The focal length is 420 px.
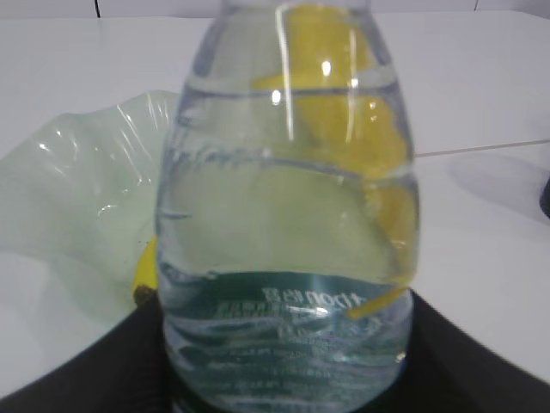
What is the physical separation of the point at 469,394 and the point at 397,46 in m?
0.664

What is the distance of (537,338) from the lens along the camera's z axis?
0.208 meters

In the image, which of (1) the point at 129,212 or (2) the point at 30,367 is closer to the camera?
(2) the point at 30,367

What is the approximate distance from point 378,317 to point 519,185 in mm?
274

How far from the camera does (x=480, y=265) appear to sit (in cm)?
25.1

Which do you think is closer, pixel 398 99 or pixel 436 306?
pixel 436 306

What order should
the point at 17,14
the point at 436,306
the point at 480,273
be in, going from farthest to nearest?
the point at 17,14, the point at 480,273, the point at 436,306

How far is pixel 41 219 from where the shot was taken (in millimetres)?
214

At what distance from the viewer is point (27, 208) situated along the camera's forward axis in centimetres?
21.3

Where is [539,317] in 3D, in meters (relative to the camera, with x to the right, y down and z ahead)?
(0.135, 0.064, 0.219)

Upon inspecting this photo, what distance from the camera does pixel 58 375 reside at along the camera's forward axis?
7.2cm

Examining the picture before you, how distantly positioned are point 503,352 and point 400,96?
1.098ft

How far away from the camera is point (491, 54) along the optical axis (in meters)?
0.635

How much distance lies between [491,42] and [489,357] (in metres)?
0.741

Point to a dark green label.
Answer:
(291,306)

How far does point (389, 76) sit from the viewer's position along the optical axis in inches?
20.97

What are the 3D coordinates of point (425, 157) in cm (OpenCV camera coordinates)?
(12.8, -3.0, 36.3)

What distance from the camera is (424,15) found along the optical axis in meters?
0.864
